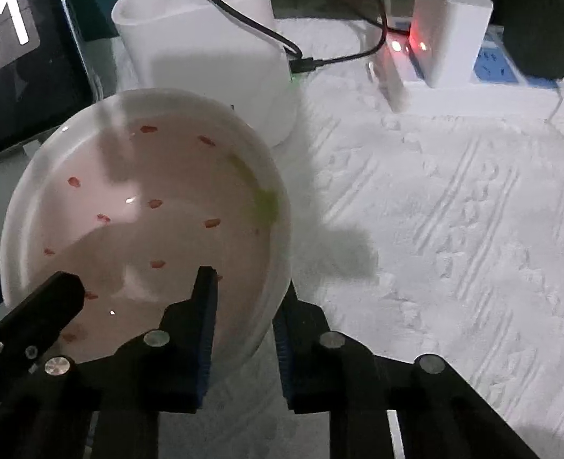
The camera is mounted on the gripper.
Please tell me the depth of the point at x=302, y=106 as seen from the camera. About 18.6 centimeters
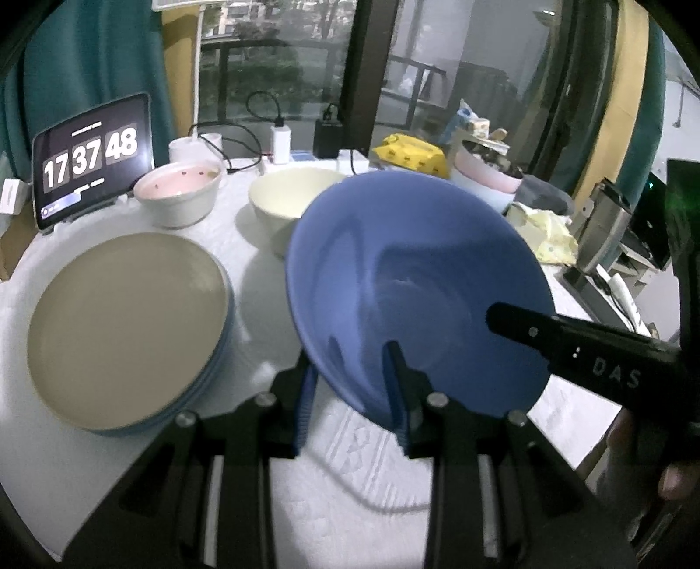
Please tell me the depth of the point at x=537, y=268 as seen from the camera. About 15.2 centimeters
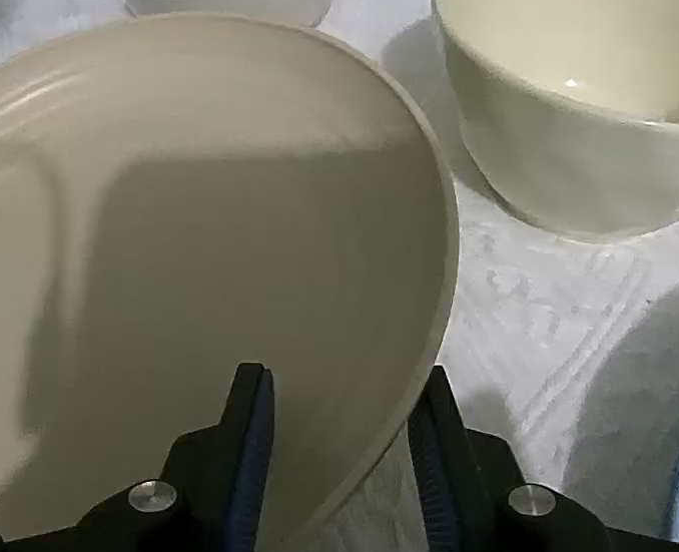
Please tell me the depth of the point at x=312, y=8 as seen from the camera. About 25.1 centimeters
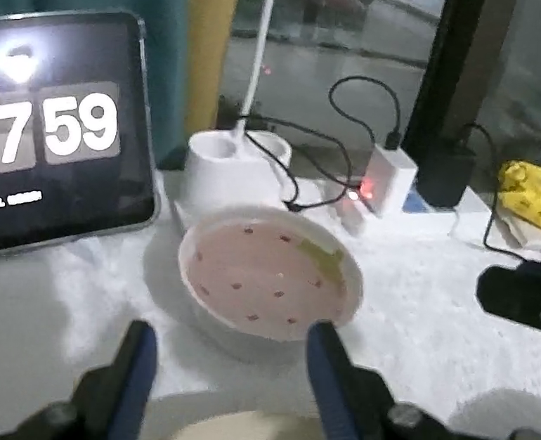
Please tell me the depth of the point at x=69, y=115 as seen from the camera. About 29.2 centimeters
